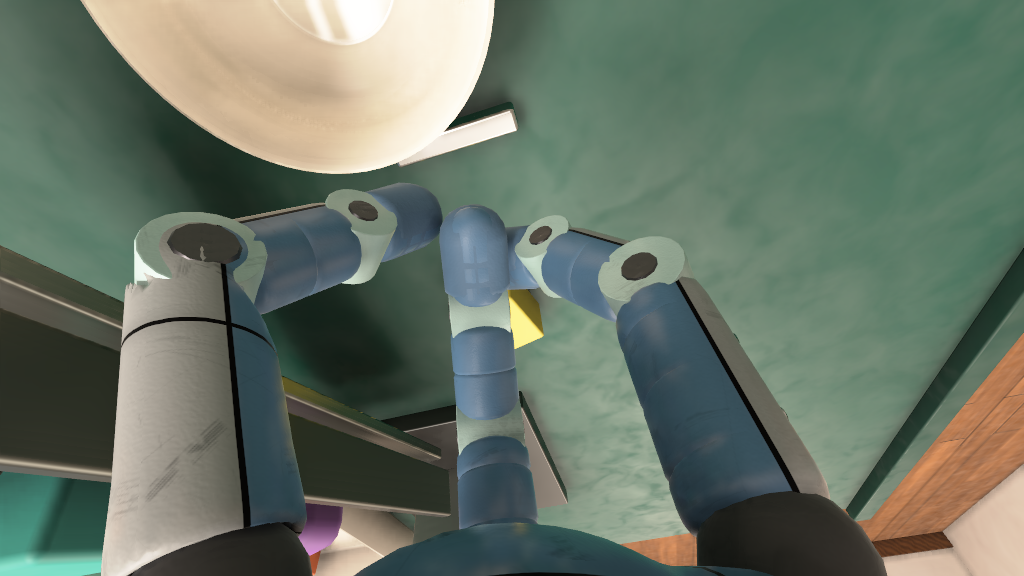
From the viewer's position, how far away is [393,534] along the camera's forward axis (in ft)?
1.73

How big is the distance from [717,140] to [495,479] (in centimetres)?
21.5

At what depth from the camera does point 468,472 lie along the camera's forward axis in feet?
0.35

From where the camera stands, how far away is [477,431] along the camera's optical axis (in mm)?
112

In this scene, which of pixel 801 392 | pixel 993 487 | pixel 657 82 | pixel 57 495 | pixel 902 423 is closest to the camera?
pixel 57 495

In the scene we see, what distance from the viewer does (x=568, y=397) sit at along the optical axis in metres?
0.39

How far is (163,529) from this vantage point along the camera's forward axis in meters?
0.04

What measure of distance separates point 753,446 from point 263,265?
79 millimetres

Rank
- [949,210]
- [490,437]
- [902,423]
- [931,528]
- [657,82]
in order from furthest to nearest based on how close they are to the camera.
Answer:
[931,528], [902,423], [949,210], [657,82], [490,437]

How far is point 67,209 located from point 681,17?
33.5 centimetres

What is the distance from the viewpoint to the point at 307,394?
188 millimetres

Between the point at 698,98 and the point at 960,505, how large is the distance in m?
4.46

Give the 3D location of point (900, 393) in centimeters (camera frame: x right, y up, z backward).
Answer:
(38.3, -10.4, -42.0)

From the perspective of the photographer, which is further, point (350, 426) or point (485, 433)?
point (350, 426)

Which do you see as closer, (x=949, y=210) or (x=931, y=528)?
(x=949, y=210)

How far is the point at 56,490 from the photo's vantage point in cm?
13.3

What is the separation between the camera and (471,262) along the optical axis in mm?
108

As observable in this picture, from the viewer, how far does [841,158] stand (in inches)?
9.62

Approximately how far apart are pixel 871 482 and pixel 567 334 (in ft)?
1.69

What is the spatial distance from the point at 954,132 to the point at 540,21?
24.1cm

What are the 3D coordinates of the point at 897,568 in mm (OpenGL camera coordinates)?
(3008, -2188, -3325)

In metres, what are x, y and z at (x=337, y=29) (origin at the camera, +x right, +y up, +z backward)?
(-0.074, 0.110, -0.181)

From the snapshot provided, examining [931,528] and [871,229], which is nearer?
[871,229]
